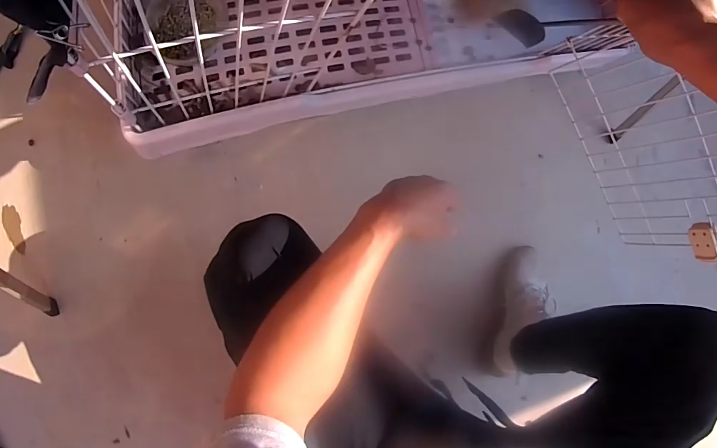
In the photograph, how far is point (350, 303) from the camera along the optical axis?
0.39 metres

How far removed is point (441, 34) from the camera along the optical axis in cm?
69.1

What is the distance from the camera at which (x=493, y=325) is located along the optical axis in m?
0.85

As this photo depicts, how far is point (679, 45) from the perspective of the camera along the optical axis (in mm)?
244

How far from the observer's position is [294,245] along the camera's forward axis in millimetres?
452

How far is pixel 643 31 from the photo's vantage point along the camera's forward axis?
0.27m

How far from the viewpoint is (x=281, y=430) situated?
0.30 metres

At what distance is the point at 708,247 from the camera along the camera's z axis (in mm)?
560
